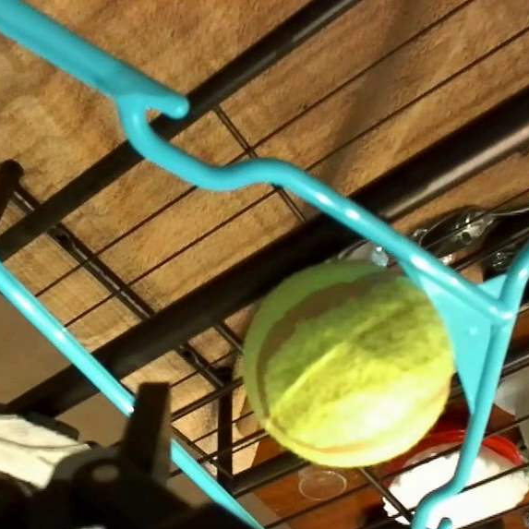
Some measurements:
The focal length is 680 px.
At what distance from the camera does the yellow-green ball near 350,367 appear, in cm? 18.7
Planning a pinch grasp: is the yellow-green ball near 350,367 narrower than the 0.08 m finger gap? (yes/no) yes
